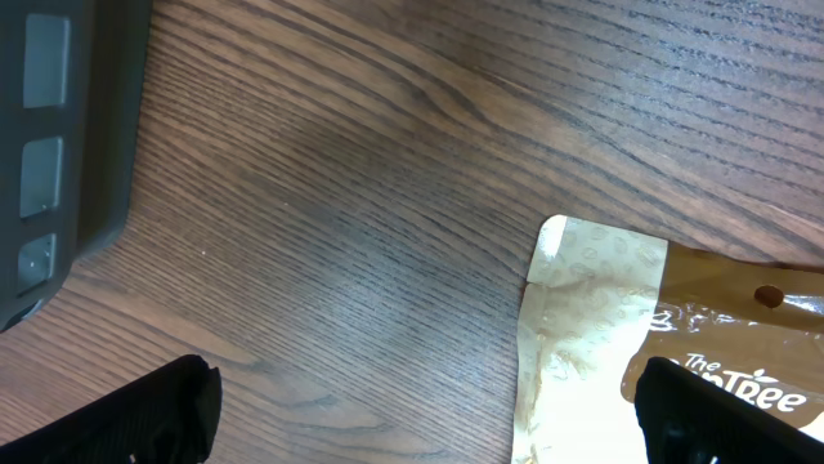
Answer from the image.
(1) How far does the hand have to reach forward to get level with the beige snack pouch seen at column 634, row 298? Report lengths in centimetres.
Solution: 6.0 cm
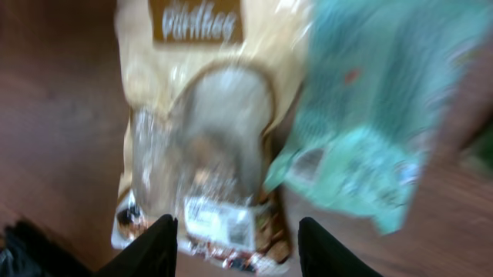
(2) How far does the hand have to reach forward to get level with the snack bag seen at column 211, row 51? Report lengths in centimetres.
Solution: 10.7 cm
